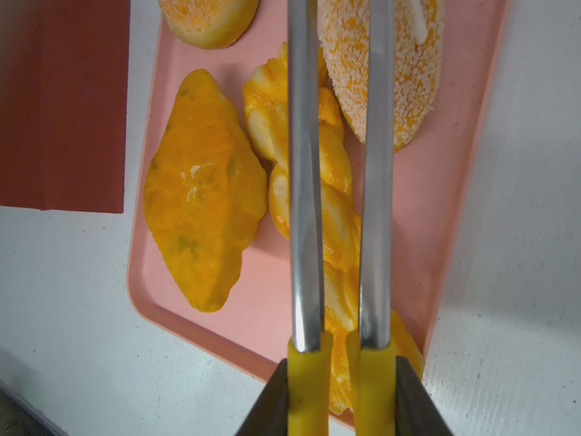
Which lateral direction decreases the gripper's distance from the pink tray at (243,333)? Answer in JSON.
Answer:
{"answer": "left"}
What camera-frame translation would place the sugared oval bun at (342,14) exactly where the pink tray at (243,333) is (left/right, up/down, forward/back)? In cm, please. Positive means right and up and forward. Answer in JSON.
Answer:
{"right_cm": -7.2, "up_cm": -16.4, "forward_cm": 8.9}
